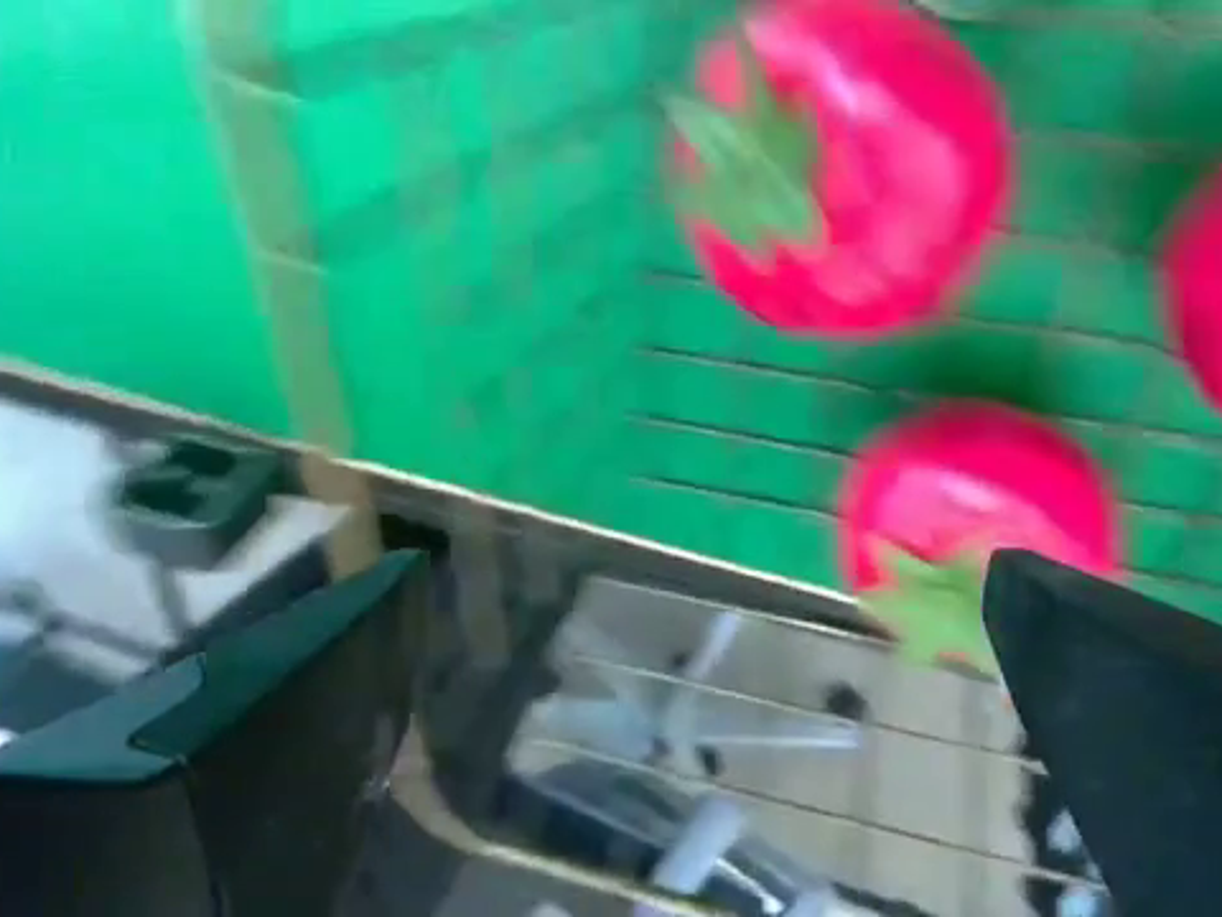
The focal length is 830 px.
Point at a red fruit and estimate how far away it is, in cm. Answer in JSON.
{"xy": [843, 141], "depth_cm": 17.1}
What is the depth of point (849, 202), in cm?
17.6
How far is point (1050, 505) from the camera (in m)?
0.20
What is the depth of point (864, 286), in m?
0.19
